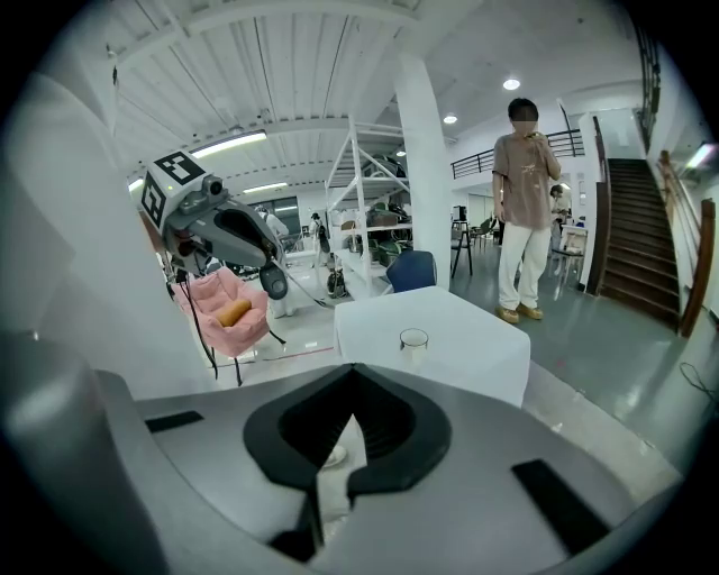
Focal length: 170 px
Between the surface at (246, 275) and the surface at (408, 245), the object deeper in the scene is the surface at (246, 275).
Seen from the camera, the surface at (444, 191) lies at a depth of 1.2 m.
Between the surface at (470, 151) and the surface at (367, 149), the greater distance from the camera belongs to the surface at (470, 151).
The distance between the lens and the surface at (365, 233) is 1.4 m.
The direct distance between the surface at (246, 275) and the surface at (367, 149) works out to 4.5 m.
